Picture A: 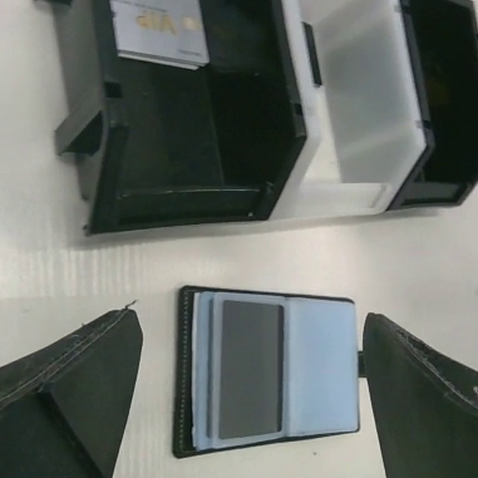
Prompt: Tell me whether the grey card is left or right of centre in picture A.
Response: left

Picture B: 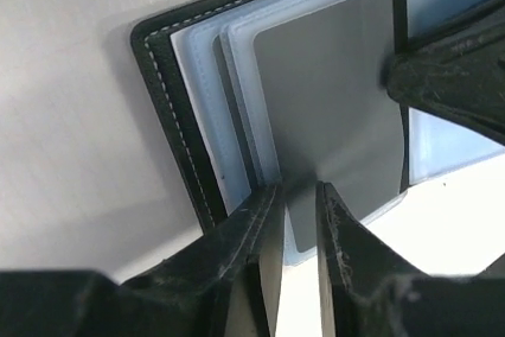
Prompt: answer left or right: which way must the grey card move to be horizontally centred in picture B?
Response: left

